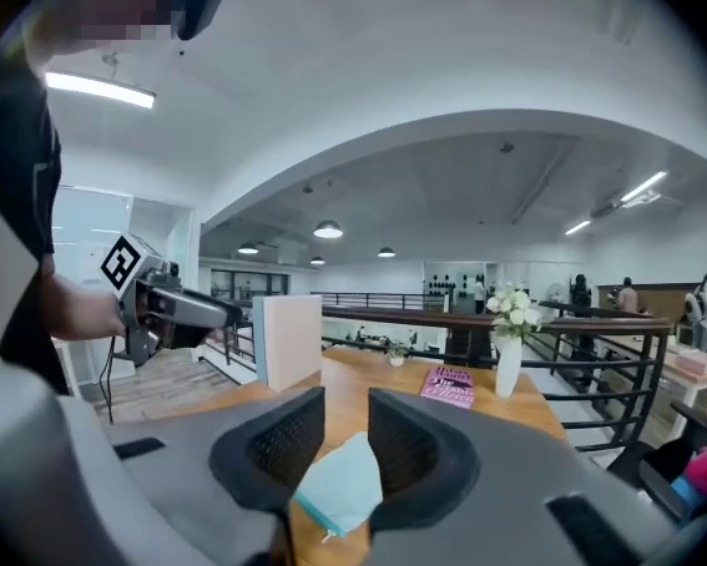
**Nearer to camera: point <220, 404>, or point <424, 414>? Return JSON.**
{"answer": "point <424, 414>"}

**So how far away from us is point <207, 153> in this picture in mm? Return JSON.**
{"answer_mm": 1829}

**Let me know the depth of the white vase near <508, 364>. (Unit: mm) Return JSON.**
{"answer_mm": 472}

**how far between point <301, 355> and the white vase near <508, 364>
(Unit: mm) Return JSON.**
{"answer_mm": 710}

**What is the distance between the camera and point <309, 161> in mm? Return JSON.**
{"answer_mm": 1326}

